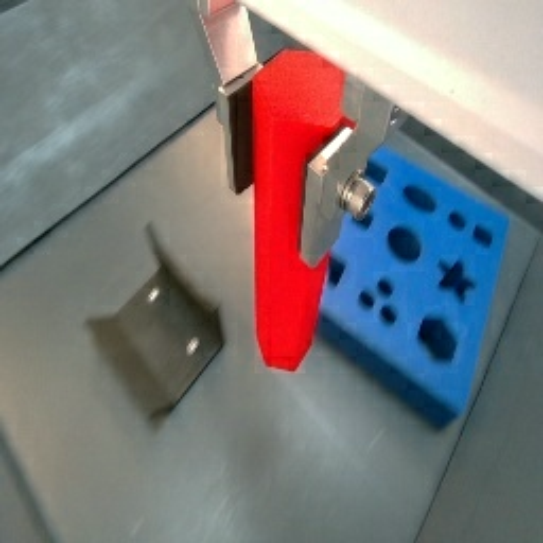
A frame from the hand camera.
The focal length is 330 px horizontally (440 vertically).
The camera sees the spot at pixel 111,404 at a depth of 14.6 inches.
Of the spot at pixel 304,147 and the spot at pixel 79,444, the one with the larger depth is the spot at pixel 79,444.
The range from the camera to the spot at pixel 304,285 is 6.7 inches.
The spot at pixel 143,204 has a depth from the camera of 19.4 inches.
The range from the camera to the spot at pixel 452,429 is 14.5 inches.
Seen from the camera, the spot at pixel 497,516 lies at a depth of 11.5 inches.
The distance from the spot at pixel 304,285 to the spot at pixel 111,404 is 11.8 inches.
